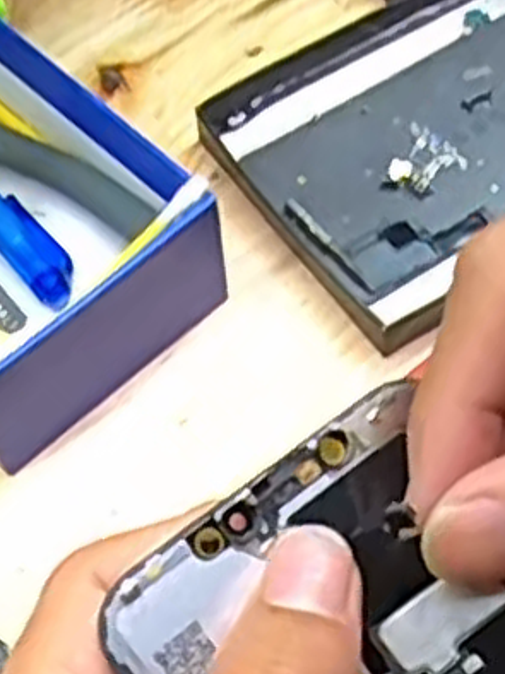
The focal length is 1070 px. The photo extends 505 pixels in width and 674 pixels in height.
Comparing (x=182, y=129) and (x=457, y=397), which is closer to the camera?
(x=457, y=397)

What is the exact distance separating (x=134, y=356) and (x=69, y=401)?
2.1 cm

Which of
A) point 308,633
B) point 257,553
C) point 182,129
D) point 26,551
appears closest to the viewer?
point 308,633

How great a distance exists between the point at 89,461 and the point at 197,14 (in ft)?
0.53

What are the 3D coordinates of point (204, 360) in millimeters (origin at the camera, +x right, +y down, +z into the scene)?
(-13, 7, 305)

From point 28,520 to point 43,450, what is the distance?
0.79 inches

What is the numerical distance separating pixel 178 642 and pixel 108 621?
1.2 centimetres

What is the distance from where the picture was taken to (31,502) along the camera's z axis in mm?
284

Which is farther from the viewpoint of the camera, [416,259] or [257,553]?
[416,259]

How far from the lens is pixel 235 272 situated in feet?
1.05

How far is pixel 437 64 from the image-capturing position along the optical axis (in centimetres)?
35.3

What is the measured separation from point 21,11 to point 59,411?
0.15 m

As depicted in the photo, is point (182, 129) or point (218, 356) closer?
point (218, 356)

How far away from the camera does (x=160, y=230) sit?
0.28 meters

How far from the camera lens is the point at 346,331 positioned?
309mm

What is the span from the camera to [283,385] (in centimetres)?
30.0

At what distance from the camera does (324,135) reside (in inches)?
13.38

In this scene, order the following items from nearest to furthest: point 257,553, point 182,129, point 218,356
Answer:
point 257,553, point 218,356, point 182,129

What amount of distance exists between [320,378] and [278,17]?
0.14 metres

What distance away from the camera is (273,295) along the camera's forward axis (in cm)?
31.5

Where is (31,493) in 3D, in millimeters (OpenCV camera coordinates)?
(-58, 42, 285)

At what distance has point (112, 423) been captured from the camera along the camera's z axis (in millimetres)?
294

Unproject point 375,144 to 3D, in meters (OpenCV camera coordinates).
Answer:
(0.038, -0.057, 0.337)
